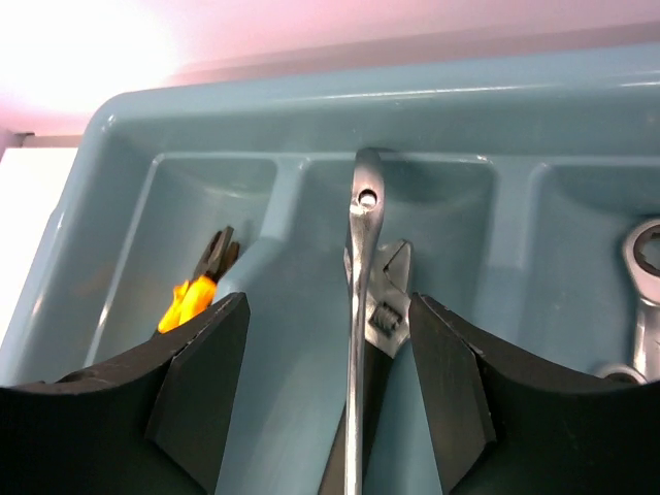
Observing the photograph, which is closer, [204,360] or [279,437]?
[204,360]

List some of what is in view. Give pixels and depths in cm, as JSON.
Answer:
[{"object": "black adjustable wrench", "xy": [391, 300], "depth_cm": 22.1}, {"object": "silver spanner", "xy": [357, 309], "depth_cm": 18.7}]

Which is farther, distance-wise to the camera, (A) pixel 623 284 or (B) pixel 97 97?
(B) pixel 97 97

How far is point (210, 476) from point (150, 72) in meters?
0.262

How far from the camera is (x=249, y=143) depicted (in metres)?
0.235

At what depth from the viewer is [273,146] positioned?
0.229 meters

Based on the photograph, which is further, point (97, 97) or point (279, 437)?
point (97, 97)

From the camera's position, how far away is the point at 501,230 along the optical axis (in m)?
0.174

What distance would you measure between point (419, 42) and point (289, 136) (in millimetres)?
79

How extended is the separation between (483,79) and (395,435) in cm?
16.9

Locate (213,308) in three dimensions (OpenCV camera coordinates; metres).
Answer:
(-0.035, 0.020, 0.126)

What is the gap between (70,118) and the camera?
0.390 m

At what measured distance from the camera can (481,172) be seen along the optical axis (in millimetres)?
189

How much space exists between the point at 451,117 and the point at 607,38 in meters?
0.070

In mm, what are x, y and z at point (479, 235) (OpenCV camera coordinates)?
(70, -5, 186)

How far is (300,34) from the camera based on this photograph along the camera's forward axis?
208mm

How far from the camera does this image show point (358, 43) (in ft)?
0.669

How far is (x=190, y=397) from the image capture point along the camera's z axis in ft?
0.304
